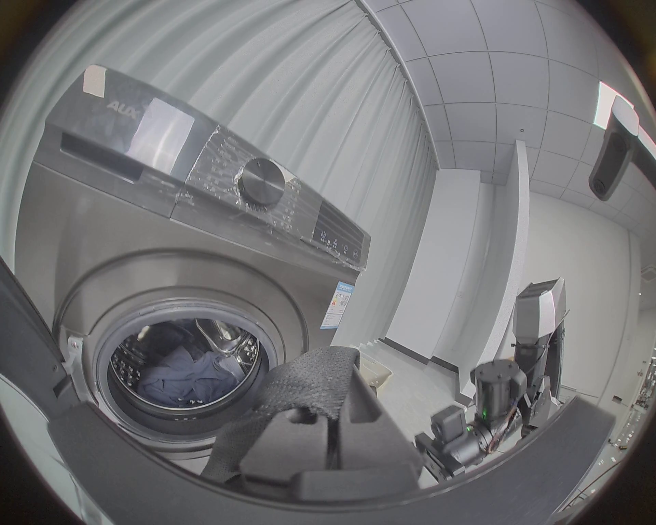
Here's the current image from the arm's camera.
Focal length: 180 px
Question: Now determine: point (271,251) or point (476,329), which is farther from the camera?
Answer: Point (476,329).

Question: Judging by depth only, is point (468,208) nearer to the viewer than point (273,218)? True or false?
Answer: False.

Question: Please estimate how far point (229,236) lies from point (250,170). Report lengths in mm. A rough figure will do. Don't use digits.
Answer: Eighty-three millimetres.

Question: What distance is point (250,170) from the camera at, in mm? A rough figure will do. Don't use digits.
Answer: One hundred eighty-three millimetres.

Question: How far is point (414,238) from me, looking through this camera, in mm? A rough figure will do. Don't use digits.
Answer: Two thousand one hundred seventy-two millimetres.

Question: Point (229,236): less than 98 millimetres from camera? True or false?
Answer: False.

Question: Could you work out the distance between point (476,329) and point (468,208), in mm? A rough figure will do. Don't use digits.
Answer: One thousand six hundred fifty-two millimetres.

